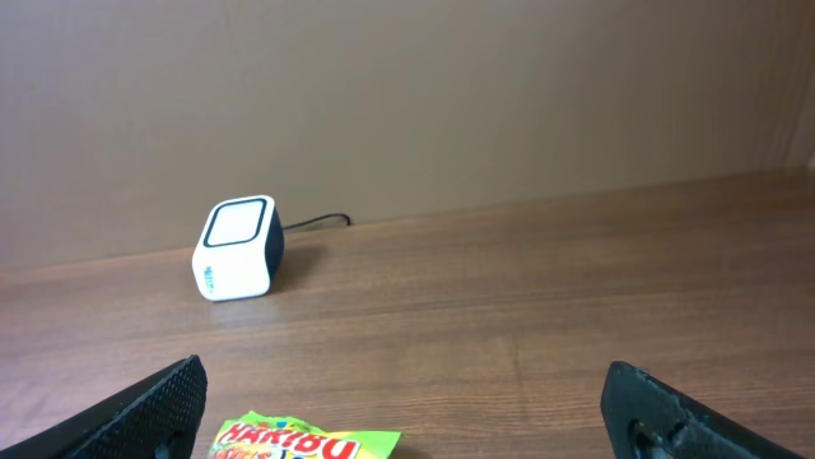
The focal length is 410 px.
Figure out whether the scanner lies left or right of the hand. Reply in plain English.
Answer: Looks like left.
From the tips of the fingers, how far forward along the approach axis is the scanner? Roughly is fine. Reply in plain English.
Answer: 36 cm from the fingertips.
